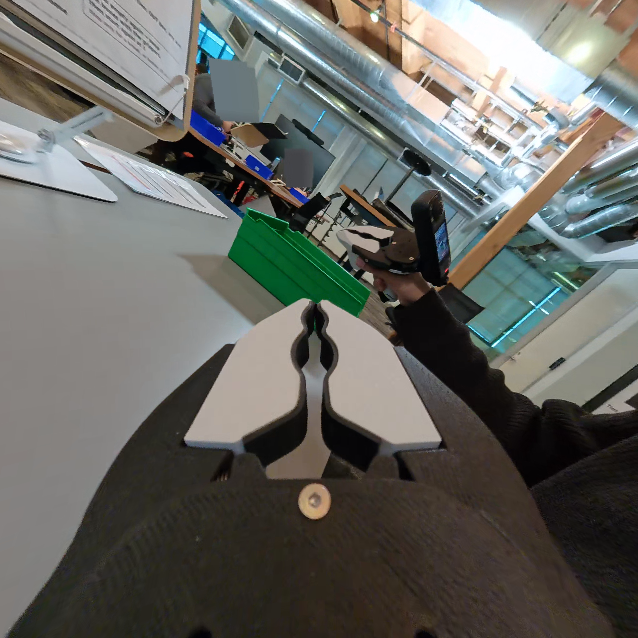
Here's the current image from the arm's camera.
Q: Checking: how far is the point at (524, 453) from my camera right now?
A: 374 mm
Q: Could you estimate how far the point at (589, 187) is from the camera?
A: 2578 mm
Q: Quick one: the point at (115, 178) or the point at (123, 108), which is farther out from the camera?
A: the point at (115, 178)
Q: From where this photo was taken, how far away is the point at (389, 459)?
A: 60 mm
Q: Between the point at (123, 108) and the point at (389, 459), how far is it?
A: 465 mm
Q: Estimate the real-world distance between the point at (524, 453) and the point at (589, 187).
A: 3512 mm
Q: how far is it the point at (115, 178) to the point at (575, 32)
A: 3030 mm
